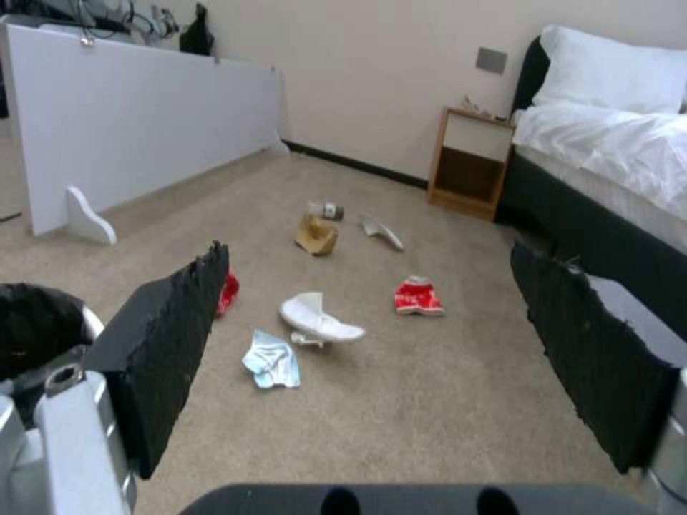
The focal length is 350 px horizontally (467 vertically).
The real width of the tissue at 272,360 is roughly 4.7 inches.
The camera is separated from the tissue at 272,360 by 29.9 inches.
